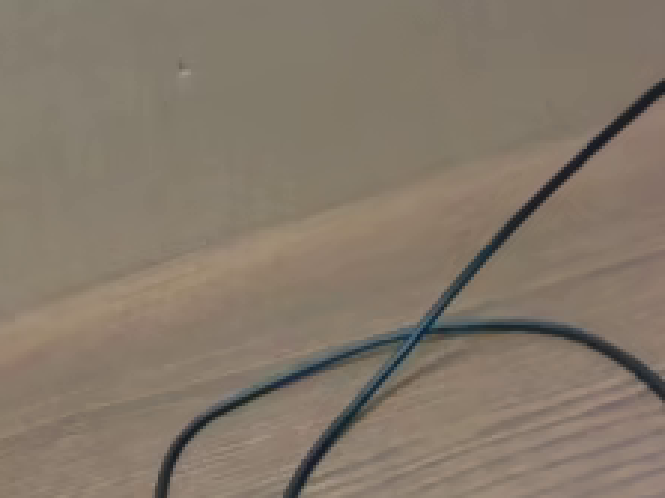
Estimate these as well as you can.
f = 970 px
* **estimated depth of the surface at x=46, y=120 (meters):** 0.591
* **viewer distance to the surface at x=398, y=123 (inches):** 25.1
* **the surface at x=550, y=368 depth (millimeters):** 439
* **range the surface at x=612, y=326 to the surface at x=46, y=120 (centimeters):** 34.5
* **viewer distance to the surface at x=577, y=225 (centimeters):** 54.3
